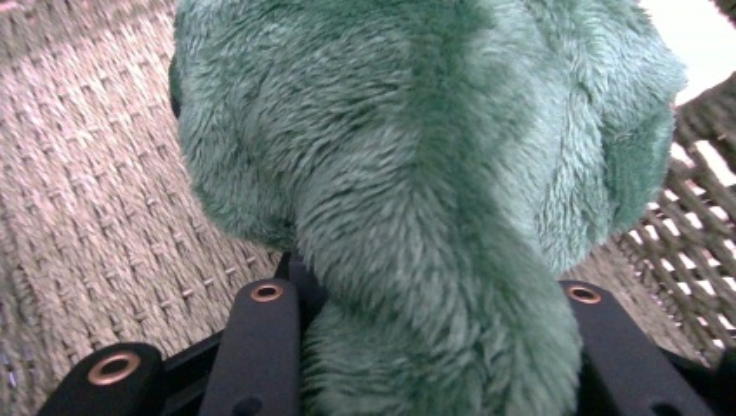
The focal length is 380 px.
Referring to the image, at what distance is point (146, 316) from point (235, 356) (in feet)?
0.445

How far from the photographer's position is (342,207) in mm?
69

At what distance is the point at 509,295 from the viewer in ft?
0.195

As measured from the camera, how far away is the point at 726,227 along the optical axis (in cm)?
13.4

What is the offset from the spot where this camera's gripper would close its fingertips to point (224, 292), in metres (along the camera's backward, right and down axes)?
(-0.061, -0.076, 0.032)

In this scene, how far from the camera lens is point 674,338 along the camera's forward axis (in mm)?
173

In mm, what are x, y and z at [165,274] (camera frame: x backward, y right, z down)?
(-176, -95, 31)

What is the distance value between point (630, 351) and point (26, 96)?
274 millimetres

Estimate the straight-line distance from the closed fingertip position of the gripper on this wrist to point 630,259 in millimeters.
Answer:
136

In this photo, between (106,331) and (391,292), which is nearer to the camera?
(391,292)

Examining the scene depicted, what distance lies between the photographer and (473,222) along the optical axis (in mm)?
64

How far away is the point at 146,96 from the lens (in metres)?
0.200

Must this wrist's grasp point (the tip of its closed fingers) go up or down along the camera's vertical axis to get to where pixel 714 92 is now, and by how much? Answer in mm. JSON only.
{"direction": "up", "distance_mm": 43}

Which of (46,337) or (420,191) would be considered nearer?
(420,191)

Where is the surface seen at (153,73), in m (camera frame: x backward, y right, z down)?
(-0.203, -0.116, -0.073)

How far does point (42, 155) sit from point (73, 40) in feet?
0.226

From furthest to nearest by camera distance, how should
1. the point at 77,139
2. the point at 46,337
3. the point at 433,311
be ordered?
the point at 77,139 > the point at 46,337 > the point at 433,311

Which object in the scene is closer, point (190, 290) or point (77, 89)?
point (190, 290)

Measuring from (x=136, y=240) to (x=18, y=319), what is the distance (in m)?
0.058

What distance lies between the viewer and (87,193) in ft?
0.605

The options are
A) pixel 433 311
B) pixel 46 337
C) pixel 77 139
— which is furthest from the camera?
pixel 77 139

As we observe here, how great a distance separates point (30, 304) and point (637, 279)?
0.929 feet

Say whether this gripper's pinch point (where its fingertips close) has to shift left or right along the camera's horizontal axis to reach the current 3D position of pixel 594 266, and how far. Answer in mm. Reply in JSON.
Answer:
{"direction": "right", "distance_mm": 99}

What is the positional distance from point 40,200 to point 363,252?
0.198 m

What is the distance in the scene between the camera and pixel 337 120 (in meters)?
0.073

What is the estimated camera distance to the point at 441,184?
66 millimetres

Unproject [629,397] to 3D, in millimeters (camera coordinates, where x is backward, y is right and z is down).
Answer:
(-53, 37, 27)
